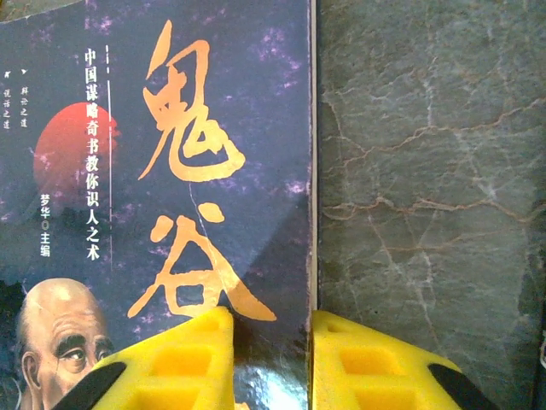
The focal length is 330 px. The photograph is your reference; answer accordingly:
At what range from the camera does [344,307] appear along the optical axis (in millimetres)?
94

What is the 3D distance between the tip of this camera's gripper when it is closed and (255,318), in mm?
11

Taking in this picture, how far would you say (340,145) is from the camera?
0.308 feet

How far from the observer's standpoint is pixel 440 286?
8.5 cm

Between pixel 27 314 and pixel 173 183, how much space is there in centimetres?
7.6

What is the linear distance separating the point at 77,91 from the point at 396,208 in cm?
10.5

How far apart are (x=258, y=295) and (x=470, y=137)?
0.066 metres

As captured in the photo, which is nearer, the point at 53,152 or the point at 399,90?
the point at 399,90

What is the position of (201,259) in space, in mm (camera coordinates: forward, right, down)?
(91, -20, 16)

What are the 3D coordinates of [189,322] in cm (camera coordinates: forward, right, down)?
(8.1, -2.1, 2.9)

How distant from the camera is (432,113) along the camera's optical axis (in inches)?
3.37

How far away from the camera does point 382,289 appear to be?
0.296 ft

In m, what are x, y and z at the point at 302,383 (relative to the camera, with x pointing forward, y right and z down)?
(0.081, 0.006, 0.044)

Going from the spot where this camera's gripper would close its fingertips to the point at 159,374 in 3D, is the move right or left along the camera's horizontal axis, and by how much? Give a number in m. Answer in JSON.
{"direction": "left", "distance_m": 0.024}

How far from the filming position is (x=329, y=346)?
0.231 ft

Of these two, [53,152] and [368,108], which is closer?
[368,108]

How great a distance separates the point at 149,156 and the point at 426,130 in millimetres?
77

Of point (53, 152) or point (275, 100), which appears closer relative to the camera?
point (275, 100)

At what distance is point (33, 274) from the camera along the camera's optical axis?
0.114 m

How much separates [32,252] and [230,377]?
0.304 feet

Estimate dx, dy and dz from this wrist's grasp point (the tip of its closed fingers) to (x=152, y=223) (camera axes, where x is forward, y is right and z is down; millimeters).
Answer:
(4, -37, -29)

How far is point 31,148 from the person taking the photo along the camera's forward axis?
11.4cm

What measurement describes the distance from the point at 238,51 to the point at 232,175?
0.107 ft

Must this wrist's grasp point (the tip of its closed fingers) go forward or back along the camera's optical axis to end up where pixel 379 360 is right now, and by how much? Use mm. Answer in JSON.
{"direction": "back", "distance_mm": 23}

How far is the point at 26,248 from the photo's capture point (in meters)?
0.115
